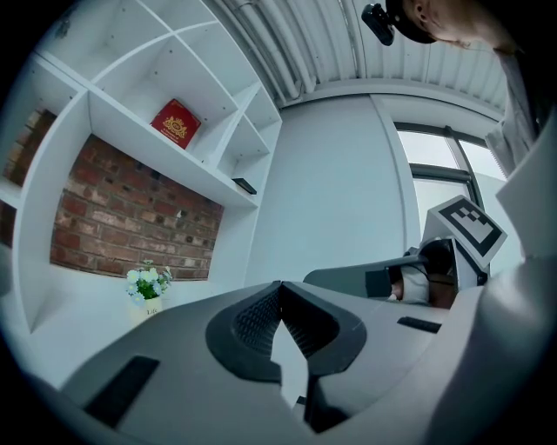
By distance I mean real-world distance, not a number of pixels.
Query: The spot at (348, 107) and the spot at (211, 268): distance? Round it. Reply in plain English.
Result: 185 centimeters or so.
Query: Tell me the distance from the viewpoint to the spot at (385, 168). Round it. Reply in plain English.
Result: 74 centimeters from the camera.
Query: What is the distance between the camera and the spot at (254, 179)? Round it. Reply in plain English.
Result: About 69 centimeters.
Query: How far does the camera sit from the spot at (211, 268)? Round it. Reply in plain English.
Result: 67 centimeters, roughly.
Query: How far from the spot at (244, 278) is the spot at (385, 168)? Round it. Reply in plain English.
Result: My estimate is 111 centimeters.
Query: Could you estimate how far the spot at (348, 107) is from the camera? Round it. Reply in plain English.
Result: 102 centimeters.
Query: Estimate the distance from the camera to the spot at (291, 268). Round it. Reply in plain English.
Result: Close to 81 centimeters.
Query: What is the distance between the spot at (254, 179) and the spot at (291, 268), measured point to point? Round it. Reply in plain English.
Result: ~59 centimeters
